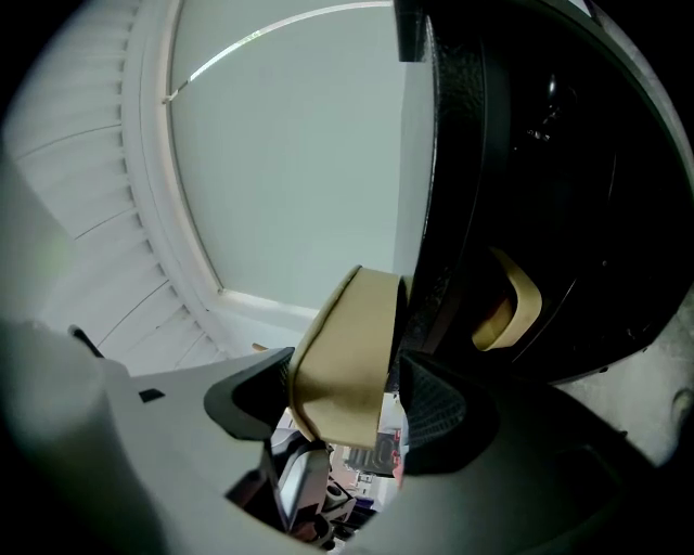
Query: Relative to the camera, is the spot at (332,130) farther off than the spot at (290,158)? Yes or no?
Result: No.
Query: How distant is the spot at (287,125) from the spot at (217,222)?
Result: 803 millimetres.
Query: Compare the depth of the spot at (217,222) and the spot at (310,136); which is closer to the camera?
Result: The spot at (310,136).
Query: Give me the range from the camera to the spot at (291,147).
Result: 605 millimetres.
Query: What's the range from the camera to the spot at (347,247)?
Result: 822 millimetres.
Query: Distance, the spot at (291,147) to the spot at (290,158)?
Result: 49 millimetres.
